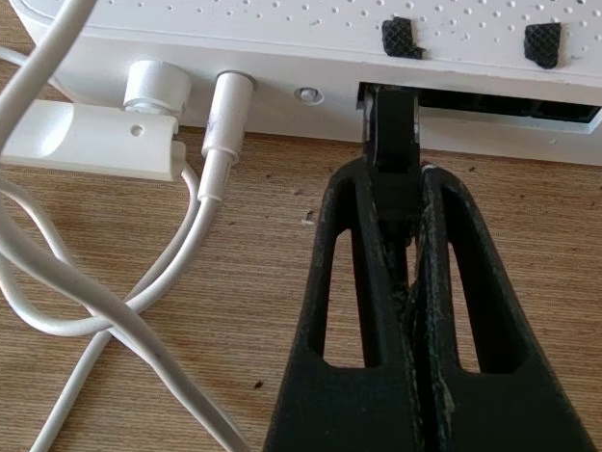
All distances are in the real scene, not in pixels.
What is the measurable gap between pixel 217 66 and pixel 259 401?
0.071 m

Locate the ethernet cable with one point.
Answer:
(392, 133)

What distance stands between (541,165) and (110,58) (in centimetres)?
10.4

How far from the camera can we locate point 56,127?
12.9 cm

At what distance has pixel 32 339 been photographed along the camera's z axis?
0.138 m

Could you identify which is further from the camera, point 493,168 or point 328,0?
point 493,168

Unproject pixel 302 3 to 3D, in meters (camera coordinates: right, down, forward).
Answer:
(0.001, -0.046, 0.128)

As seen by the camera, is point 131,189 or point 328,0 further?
point 131,189

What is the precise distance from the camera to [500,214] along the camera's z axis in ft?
0.487

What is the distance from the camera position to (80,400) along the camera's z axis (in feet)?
0.437

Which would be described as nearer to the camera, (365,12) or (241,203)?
(365,12)

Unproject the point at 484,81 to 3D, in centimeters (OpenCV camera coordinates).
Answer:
(3.7, -2.9, 12.4)

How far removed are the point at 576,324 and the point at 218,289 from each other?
82 millimetres

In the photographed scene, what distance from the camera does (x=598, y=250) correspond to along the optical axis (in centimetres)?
14.5

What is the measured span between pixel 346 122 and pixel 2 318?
0.288 ft

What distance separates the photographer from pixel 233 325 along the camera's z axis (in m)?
0.138

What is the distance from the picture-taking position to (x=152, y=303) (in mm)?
129

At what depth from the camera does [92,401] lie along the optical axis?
133mm
